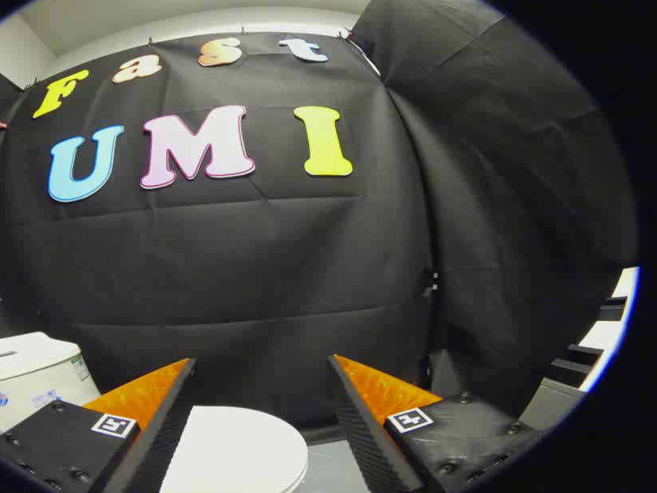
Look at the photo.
nearer of the spot at pixel (222,128) and the spot at pixel (138,179): the spot at pixel (138,179)
nearer of the spot at pixel (282,124) and the spot at pixel (94,343): the spot at pixel (94,343)
the spot at pixel (380,324) camera depth: 81.4 cm
depth of the spot at pixel (334,353): 75.5 cm
the spot at pixel (143,86) camera distance: 66.0 cm
range the spot at pixel (282,124) to the spot at pixel (138,179): 52.5 cm
the spot at pixel (380,324) ↔ the spot at pixel (222,128) distance: 90.1 cm
